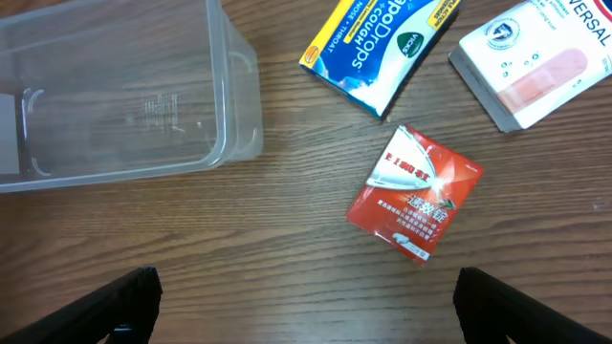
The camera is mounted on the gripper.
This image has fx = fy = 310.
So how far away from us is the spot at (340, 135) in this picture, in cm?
28
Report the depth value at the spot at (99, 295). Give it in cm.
7
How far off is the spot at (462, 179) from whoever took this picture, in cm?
23
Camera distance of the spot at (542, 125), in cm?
24
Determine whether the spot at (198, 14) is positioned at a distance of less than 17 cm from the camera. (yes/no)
No
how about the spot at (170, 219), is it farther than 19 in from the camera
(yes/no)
No
